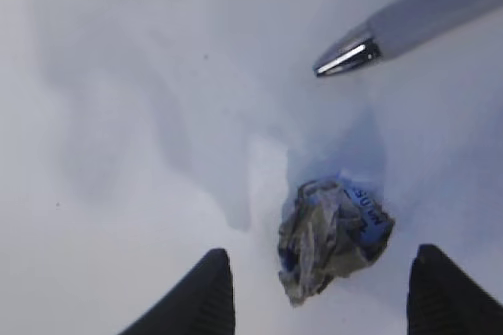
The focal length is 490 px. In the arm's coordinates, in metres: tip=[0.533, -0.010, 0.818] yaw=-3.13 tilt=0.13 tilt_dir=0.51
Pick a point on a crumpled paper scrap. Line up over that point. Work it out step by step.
Crumpled paper scrap: at (330, 238)
Where the gripper would land: (319, 247)
Error right in the picture ≈ 0.003 m
Error up in the picture ≈ 0.002 m
Picture right, in the arm's axes = (cos(yaw), sin(yaw)) = (cos(-3.13), sin(-3.13)) = (-1.000, -0.012)
Picture up, in the arm's axes = (-sin(yaw), cos(yaw)) = (0.012, -1.000)
Move = error right × picture right + error up × picture up = 0.003 × (-1.000, -0.012) + 0.002 × (0.012, -1.000) = (-0.003, -0.002) m
Goal = tip + move = (0.533, -0.010) + (-0.003, -0.002) = (0.530, -0.012) m
Distance to move = √((-0.003)² + (-0.002)²) = 0.004 m
Lined up before moving (within 0.02 m)? 0.004 < 0.02, so yes
